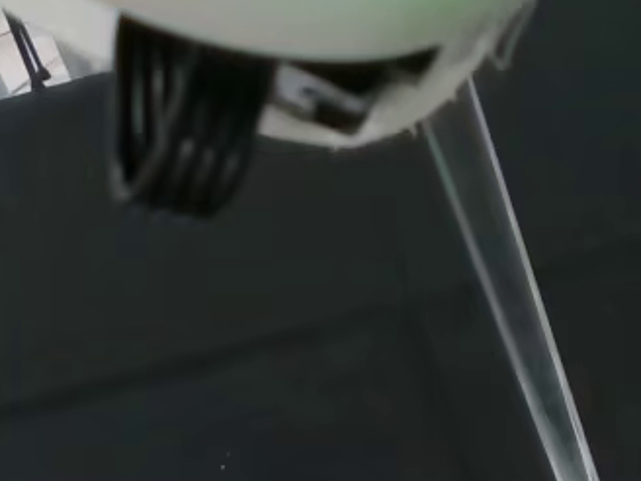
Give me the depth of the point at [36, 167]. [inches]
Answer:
Relative to the camera, the point at [36, 167] sits at a depth of 29.9 in.
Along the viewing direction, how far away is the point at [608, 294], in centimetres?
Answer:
The camera sees the point at [608, 294] at a depth of 55.0 cm.
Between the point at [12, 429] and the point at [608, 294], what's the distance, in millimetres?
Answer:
The straight-line distance between the point at [12, 429] and the point at [608, 294] is 285 mm.
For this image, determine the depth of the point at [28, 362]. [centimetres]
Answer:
From where the picture was taken, the point at [28, 362] is about 59.8 cm away.
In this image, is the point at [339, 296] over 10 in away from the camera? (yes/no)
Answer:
Yes.
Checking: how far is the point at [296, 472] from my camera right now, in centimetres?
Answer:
Seen from the camera, the point at [296, 472] lies at a depth of 49.9 cm.
